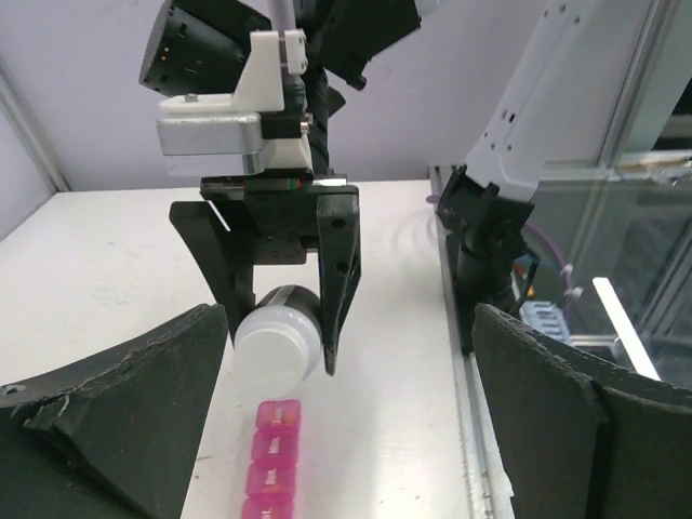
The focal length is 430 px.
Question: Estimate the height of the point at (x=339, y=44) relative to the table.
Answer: Its height is 0.31 m.

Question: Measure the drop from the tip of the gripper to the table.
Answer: The tips are 0.26 m up.

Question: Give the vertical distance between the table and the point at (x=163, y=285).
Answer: Its height is 0.00 m.

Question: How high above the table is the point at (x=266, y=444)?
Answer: Its height is 0.02 m.

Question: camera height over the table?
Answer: The camera is at 0.37 m.

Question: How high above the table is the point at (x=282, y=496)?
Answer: It's 0.02 m up.

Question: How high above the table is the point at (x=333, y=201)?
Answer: It's 0.25 m up.

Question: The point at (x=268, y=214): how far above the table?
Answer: It's 0.24 m up.

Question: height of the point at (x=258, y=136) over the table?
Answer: It's 0.30 m up.

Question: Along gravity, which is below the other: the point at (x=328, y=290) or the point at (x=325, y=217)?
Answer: It's the point at (x=328, y=290).

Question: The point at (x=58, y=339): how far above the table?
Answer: Its height is 0.00 m.

